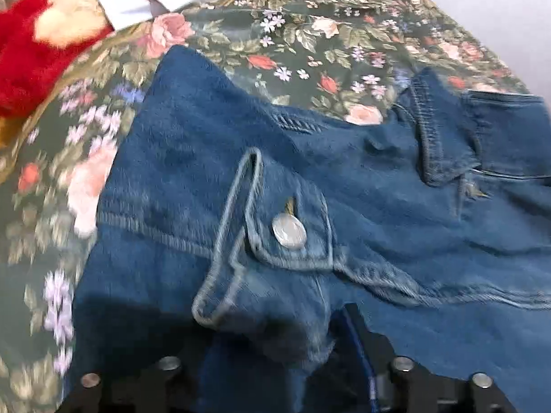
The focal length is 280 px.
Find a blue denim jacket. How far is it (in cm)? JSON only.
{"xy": [375, 221], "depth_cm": 15.6}
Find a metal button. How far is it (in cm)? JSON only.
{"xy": [288, 232], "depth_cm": 11.0}
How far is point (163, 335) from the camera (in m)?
0.09
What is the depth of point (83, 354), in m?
0.07
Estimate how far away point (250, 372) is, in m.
0.10
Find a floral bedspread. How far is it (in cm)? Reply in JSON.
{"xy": [307, 41], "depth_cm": 21.2}
